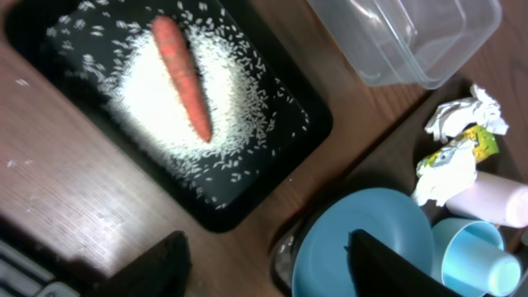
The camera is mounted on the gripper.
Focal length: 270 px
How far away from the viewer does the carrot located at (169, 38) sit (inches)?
Approximately 10.0 inches
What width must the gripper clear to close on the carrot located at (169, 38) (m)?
Approximately 0.024 metres
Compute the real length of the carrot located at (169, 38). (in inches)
Approximately 5.1 inches
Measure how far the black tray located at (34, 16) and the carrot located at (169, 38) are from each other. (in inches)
Approximately 4.4 inches
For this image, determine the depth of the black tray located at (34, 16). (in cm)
Approximately 23.1 centimetres
